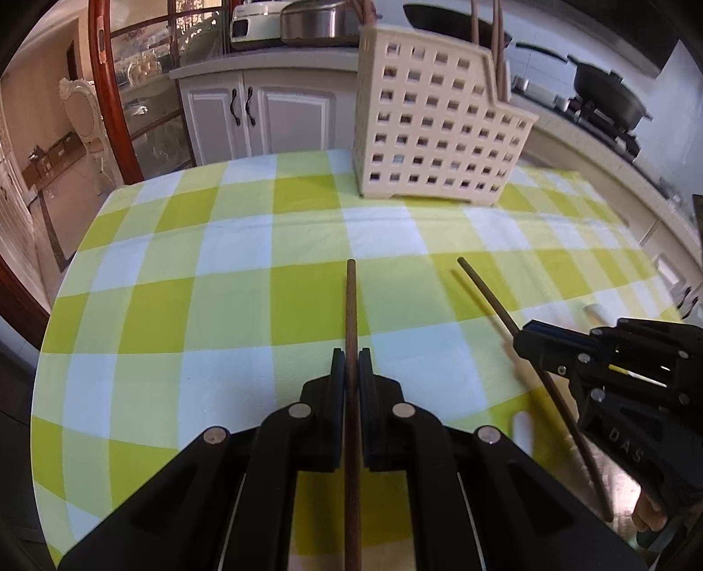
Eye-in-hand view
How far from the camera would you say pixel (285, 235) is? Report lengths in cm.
roughly 19.9 cm

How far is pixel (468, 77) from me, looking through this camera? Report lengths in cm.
roughly 14.1 cm

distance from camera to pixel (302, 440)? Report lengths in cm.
roughly 7.1 cm

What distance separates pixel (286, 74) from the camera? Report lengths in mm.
roughly 531 mm

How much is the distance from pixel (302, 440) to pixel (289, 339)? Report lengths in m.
roughly 0.082 m

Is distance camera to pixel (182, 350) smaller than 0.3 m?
yes

